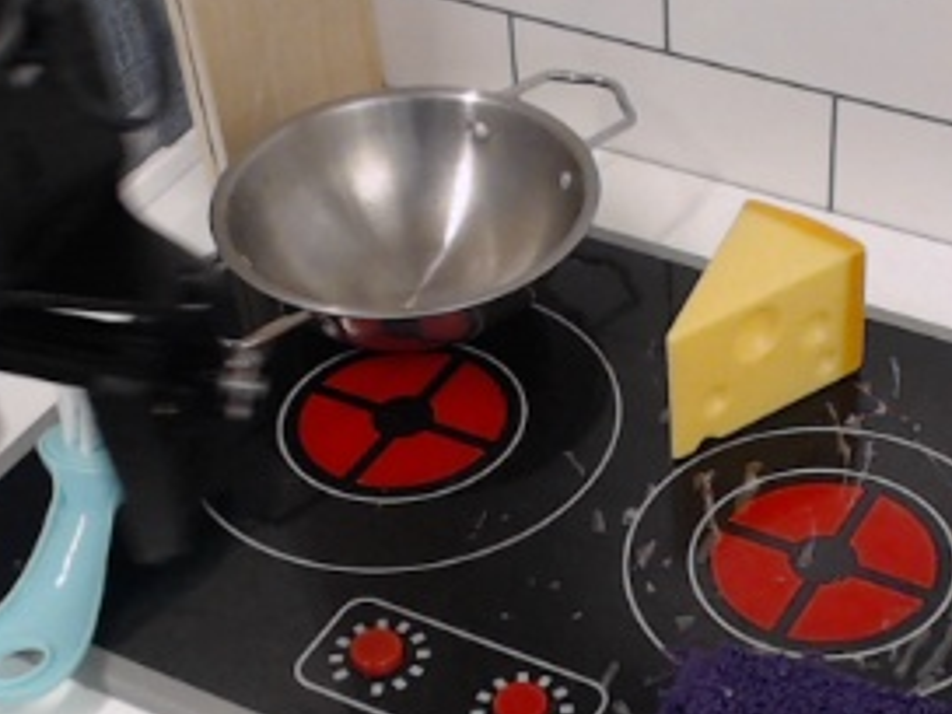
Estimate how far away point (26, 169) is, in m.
0.381
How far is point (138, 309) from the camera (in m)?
0.380
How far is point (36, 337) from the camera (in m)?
0.402
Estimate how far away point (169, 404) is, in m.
0.395
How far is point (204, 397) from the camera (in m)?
0.396
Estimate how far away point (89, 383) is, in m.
0.392
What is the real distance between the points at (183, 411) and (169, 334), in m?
0.017
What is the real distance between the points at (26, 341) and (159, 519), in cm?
4.2
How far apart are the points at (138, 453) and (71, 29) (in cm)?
7.7
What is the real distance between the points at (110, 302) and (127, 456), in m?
0.033
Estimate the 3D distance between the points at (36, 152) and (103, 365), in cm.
4.0
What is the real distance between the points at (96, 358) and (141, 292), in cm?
2.4
